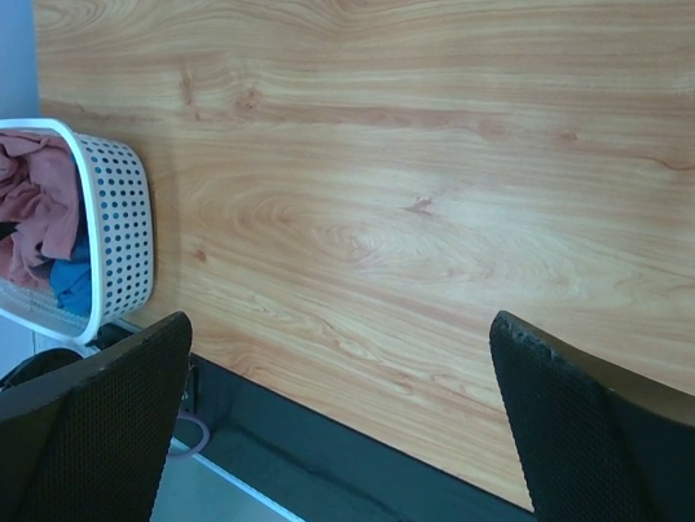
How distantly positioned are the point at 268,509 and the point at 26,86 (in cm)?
66.0

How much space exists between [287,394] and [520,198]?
0.942 feet

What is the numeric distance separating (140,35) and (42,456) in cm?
55.6

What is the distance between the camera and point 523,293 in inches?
13.19

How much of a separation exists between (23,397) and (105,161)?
47.6 cm

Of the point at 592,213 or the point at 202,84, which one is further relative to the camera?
the point at 202,84

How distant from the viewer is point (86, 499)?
0.089 metres

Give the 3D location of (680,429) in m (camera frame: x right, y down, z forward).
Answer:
(0.045, 0.023, 0.067)

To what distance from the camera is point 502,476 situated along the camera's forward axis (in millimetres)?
366

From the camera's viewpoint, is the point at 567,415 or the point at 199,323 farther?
the point at 199,323

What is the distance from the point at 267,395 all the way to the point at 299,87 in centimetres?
29.3

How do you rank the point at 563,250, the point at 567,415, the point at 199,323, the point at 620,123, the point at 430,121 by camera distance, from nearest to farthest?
the point at 567,415 → the point at 620,123 → the point at 563,250 → the point at 430,121 → the point at 199,323

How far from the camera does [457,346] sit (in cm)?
37.0

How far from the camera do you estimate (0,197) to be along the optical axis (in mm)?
654

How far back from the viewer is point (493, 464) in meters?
0.369

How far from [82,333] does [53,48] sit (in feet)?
1.227

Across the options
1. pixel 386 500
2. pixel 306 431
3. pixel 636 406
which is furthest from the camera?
pixel 306 431

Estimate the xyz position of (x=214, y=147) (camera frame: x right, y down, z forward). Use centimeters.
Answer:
(-13.0, -11.2, 48.8)

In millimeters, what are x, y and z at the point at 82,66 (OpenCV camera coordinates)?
(-325, -238, 604)

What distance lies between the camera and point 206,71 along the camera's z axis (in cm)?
47.7

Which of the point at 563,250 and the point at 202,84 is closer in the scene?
the point at 563,250

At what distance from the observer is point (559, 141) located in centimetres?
30.6

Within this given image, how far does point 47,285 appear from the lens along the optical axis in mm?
653
